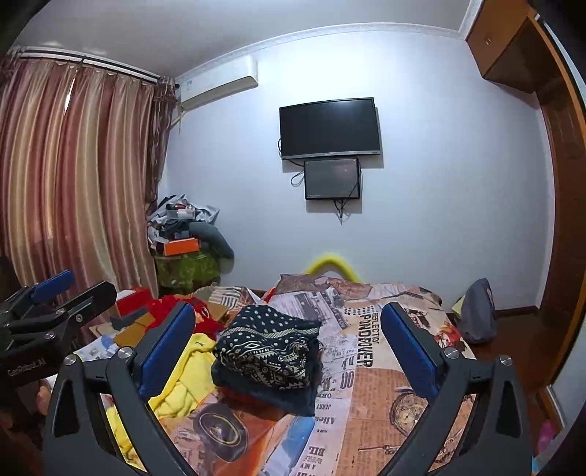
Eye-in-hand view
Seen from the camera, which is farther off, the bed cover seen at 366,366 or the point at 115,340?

point at 115,340

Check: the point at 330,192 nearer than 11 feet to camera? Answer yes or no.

Yes.

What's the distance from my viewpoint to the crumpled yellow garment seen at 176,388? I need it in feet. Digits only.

1.4

